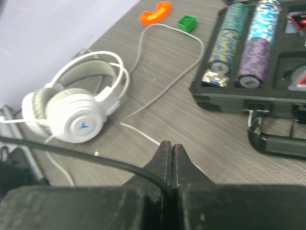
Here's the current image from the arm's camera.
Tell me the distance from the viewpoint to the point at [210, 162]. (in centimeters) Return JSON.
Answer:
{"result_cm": 33.0}
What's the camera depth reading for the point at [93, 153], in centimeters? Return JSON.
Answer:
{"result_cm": 44.5}
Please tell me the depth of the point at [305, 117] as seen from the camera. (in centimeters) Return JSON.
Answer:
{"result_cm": 26.4}
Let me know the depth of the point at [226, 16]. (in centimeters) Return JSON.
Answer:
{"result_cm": 39.5}
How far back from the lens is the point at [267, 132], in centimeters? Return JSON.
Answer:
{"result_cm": 31.3}
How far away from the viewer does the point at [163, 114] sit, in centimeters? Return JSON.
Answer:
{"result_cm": 42.1}
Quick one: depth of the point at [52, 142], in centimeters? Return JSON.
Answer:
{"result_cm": 51.7}
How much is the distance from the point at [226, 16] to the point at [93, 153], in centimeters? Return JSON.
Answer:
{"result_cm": 34.7}
